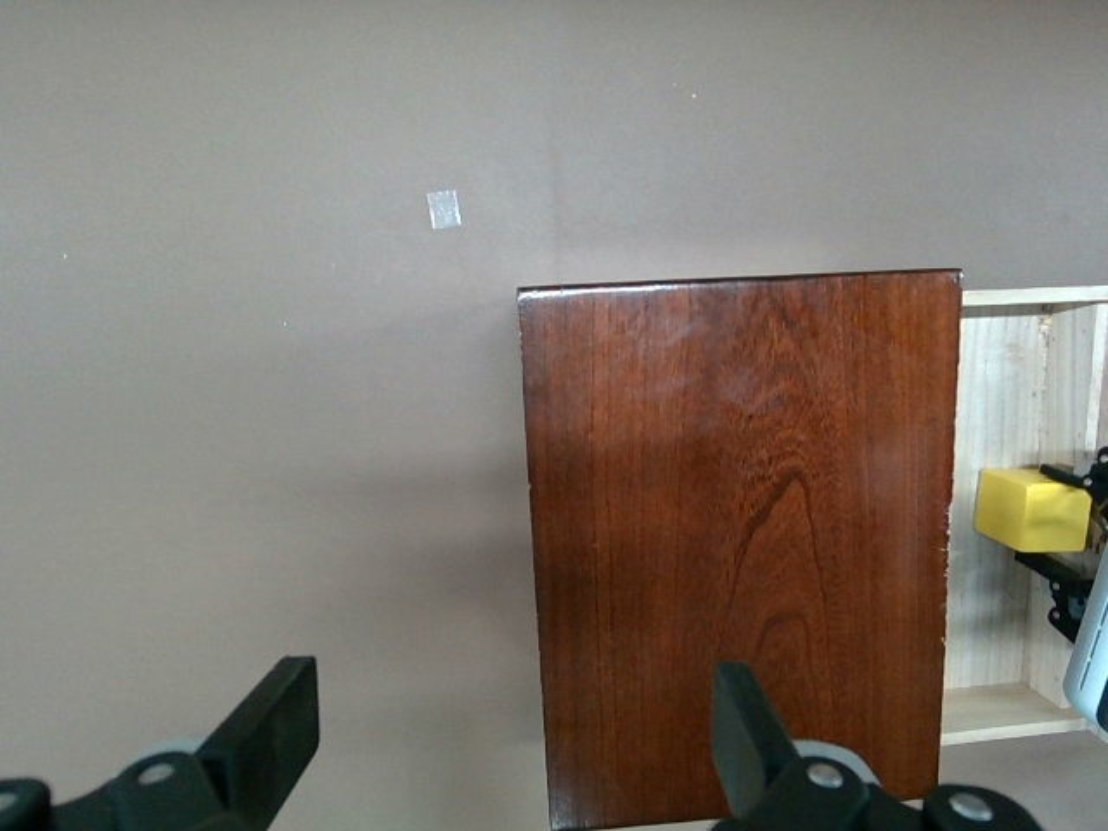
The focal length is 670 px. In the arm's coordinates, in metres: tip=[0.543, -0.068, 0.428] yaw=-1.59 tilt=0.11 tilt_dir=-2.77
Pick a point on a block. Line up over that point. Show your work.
Block: pixel (1029, 509)
Where the gripper would land: (525, 459)
Offset right in the picture ≈ 0.344 m
Offset up in the picture ≈ -0.058 m
Picture right, in the arm's axes = (cos(yaw), sin(yaw)) = (cos(-1.59), sin(-1.59)) = (-0.019, -1.000)
Picture up, in the arm's axes = (-sin(yaw), cos(yaw)) = (1.000, -0.019)
Move = offset right × picture right + offset up × picture up = 0.344 × (-0.019, -1.000) + (-0.058) × (1.000, -0.019) = (-0.065, -0.343) m
Goal = tip + move = (0.543, -0.068) + (-0.065, -0.343) = (0.478, -0.411) m
Length of the move = √((-0.065)² + (-0.343)²) = 0.349 m
Already lined up (within 0.02 m)? 0.349 ≥ 0.02, so no
